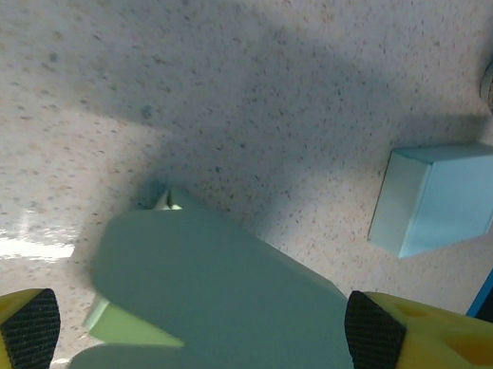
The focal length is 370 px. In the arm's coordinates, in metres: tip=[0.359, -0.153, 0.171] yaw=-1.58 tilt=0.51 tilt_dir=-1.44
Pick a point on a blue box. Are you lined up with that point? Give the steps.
Blue box: pixel (440, 194)
Spot straight below the gripper: (75, 138)
Offset right in the picture ≈ 0.321 m
Offset up in the picture ≈ -0.093 m
Picture right, in the arm's axes = (cos(yaw), sin(yaw)) = (cos(-1.58), sin(-1.58)) = (-0.009, -1.000)
Picture up, in the arm's axes = (-sin(yaw), cos(yaw)) = (1.000, -0.009)
Move = offset right × picture right + offset up × picture up = 0.321 × (-0.009, -1.000) + (-0.093) × (1.000, -0.009) = (-0.096, -0.320) m
Goal = tip + move = (0.359, -0.153) + (-0.096, -0.320) = (0.263, -0.473) m
Distance to move = √((-0.096)² + (-0.320)²) = 0.334 m
Lined up (within 0.02 m)? 0.334 ≥ 0.02, so no
